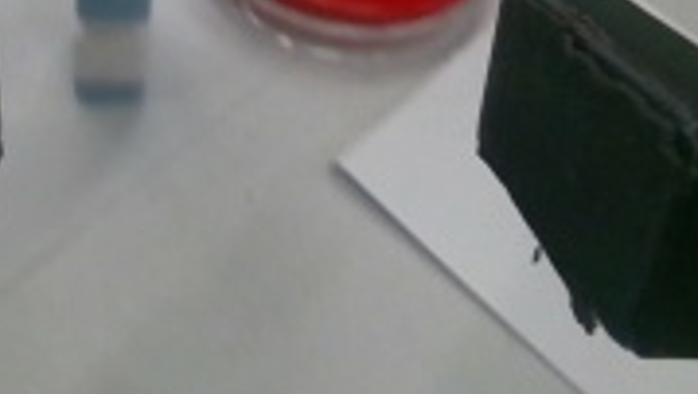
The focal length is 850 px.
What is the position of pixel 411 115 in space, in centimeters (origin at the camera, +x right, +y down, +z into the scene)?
(1.4, -1.9, 20.1)

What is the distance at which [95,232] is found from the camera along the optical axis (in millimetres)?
168

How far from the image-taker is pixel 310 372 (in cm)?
16.6

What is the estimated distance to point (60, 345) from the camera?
15.5 cm

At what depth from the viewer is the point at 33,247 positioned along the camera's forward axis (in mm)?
162

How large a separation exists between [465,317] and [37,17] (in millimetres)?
117

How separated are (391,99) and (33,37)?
0.09 m

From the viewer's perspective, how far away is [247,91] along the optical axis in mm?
194

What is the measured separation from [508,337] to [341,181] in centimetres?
4.6

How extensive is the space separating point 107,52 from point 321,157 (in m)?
0.06

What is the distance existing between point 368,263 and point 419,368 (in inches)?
0.90

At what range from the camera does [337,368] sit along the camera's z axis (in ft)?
0.55

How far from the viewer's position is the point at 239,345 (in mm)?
165

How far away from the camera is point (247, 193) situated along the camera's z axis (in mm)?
181

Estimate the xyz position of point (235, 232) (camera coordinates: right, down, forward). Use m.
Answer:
(-0.024, 0.007, 0.176)

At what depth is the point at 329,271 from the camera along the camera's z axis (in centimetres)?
17.7

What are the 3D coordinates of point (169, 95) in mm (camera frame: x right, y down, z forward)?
(-41, -23, 188)
